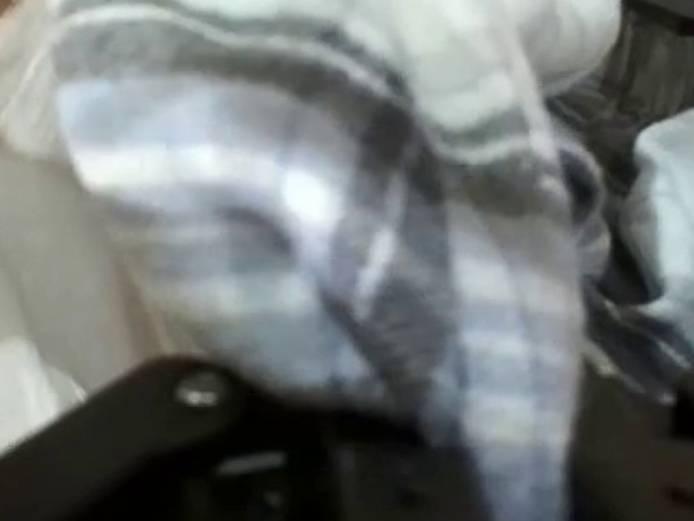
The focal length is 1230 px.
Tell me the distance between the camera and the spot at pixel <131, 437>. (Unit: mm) About 113 mm from the camera.
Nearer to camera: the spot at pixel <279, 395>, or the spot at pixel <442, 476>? The nearer one is the spot at pixel <442, 476>.
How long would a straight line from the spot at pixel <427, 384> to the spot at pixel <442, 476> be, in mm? Roughly 18 mm.
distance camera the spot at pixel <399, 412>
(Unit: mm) 117 mm from the camera.
